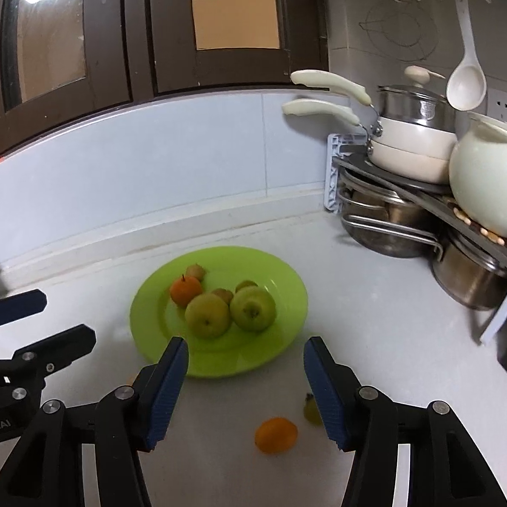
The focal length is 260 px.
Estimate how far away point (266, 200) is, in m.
0.48
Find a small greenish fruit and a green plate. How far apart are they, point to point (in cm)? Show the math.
Small greenish fruit: pixel (252, 306), depth ≈ 26.9 cm
Green plate: pixel (155, 319), depth ≈ 30.5 cm
Gap across the image ≈ 12.0 cm
Depth gap = 30.5 − 26.9 = 3.6 cm
Total distance = √(gap across the image² + depth gap²) = √(12.0² + 3.6²) = 12.5 cm
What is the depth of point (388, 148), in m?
0.32
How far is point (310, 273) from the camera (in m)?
0.38
